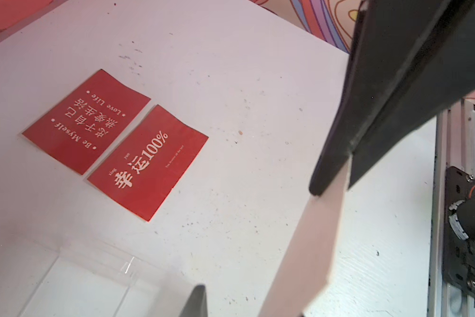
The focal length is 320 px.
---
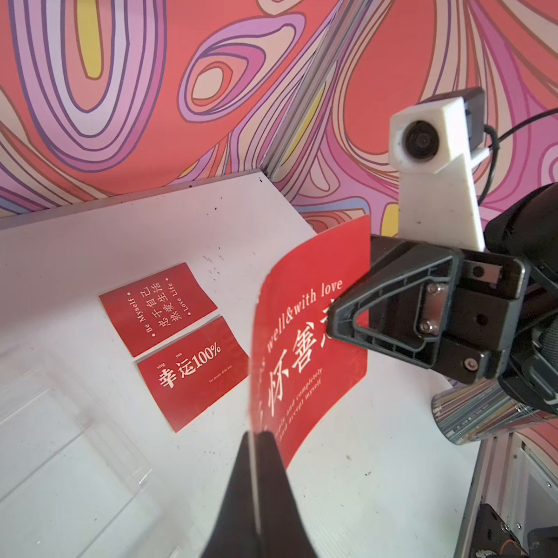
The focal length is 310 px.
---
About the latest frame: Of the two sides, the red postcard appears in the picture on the left.
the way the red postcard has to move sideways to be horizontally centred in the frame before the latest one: right.
